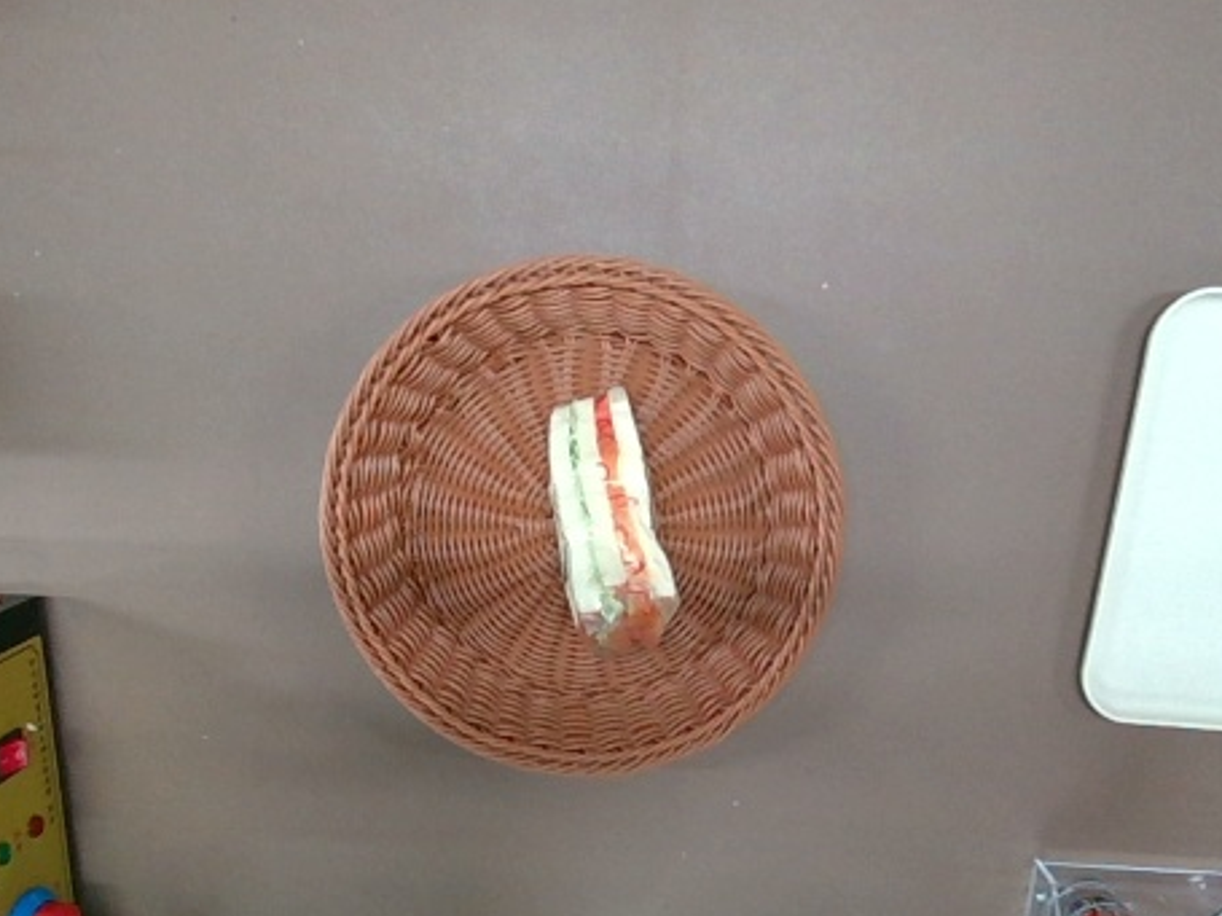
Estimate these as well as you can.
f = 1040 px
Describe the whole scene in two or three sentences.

A round, brown woven basket sits on a plain grey-brown surface, with a wrapped sandwich lying inside it. Part of a pale tray shows at the right edge, and a clear container is partly visible in the bottom right corner. At the lower left, part of a yellow and black panel with colourful buttons comes into view.

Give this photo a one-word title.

Lunch

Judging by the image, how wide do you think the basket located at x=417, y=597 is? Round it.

about 0.29 meters

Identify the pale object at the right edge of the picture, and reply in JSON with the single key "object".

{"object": "tray"}

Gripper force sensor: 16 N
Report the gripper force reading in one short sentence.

The gripper force sensor reads 16 N.

